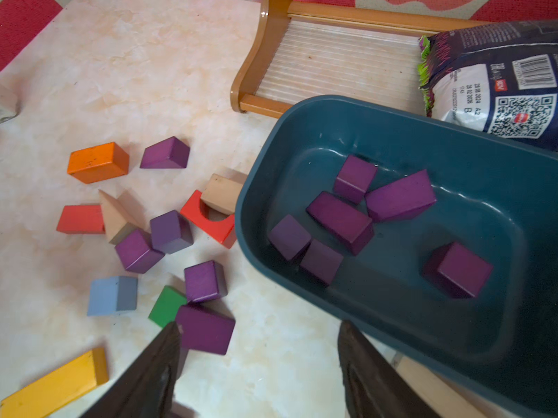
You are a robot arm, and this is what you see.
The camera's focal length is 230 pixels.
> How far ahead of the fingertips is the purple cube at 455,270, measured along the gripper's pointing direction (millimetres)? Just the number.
78
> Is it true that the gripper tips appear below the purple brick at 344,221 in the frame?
Yes.
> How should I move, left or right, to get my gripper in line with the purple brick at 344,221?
right
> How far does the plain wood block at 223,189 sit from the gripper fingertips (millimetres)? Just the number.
160
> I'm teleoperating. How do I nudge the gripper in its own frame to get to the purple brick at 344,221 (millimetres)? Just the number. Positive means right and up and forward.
80, -25, 124
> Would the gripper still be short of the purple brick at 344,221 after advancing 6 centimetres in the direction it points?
Yes.
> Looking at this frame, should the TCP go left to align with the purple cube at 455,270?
No.
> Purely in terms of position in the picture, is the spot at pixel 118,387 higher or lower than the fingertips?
Lower.
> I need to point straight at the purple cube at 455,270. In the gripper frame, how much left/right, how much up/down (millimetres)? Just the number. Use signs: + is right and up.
152, -38
